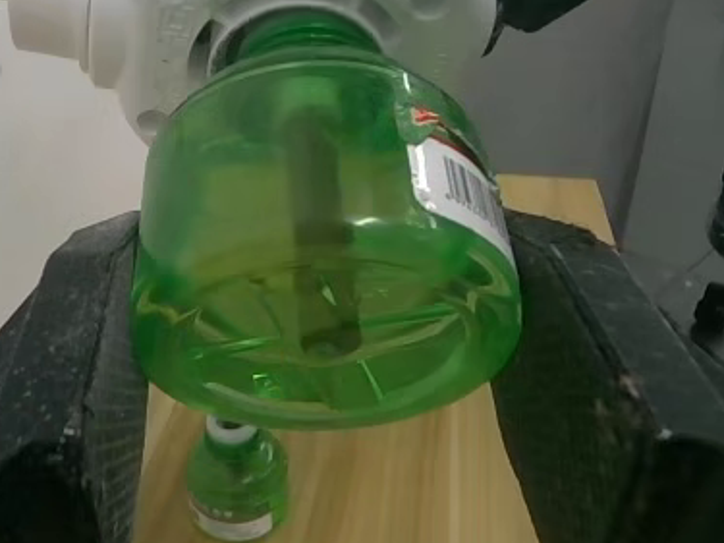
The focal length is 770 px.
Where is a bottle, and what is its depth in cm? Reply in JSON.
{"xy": [329, 283], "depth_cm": 7.4}
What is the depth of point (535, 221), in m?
0.086
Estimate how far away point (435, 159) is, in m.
0.078
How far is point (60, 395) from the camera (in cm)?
6.3
